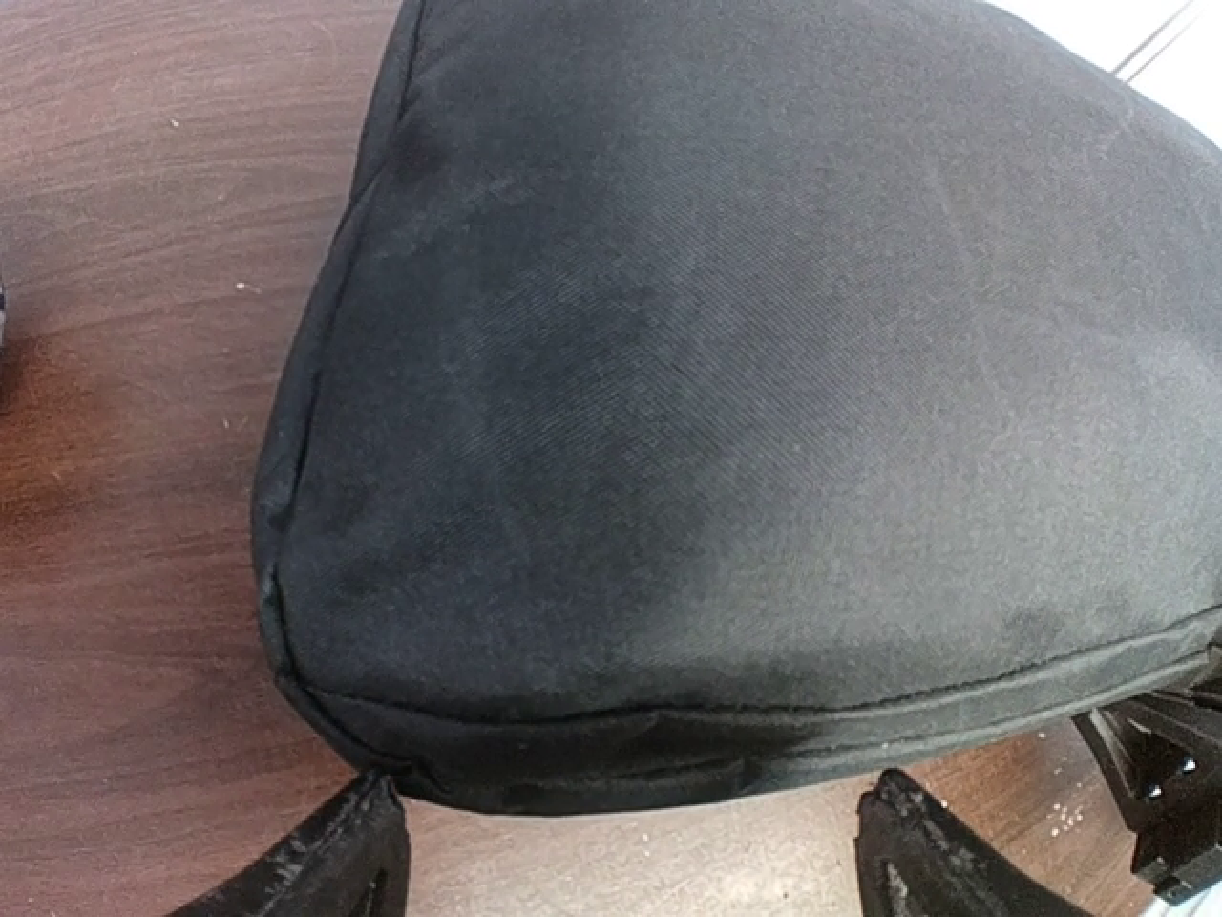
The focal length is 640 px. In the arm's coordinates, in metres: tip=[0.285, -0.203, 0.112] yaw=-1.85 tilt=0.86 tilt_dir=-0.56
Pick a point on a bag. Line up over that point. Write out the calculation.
Bag: pixel (762, 383)
Going straight down, the gripper lands at: (613, 803)
Error right in the image ~ 0.007 m
Error up in the image ~ 0.058 m
Image right, in the arm's axes = (cos(yaw), sin(yaw)) = (cos(-1.85), sin(-1.85)) = (-0.276, -0.961)
Image up, in the arm's axes = (-sin(yaw), cos(yaw)) = (0.961, -0.276)
Move = error right * image right + error up * image up = 0.007 * (-0.276, -0.961) + 0.058 * (0.961, -0.276) = (0.054, -0.023) m
New position = tip + move = (0.285, -0.203) + (0.054, -0.023) = (0.339, -0.226) m
Length of the move = sqrt(0.054**2 + (-0.023)**2) = 0.059 m
Lined up already (within 0.02 m)? 0.059 >= 0.02, so no
